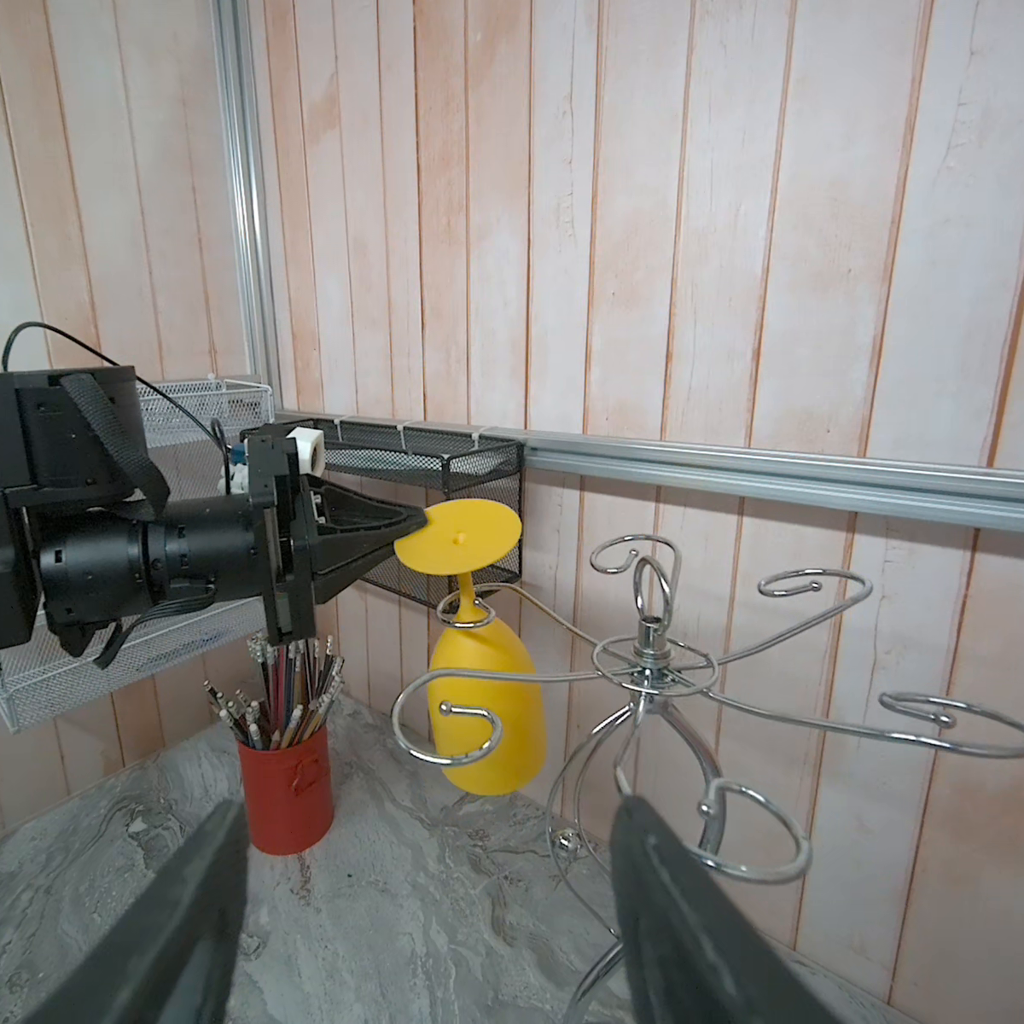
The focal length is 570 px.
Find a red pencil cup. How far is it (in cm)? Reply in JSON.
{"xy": [282, 776], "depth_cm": 56.1}
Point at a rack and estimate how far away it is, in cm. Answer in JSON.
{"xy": [658, 659], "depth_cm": 26.5}
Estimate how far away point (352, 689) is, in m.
0.87
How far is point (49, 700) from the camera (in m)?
0.60
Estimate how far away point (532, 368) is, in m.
0.58
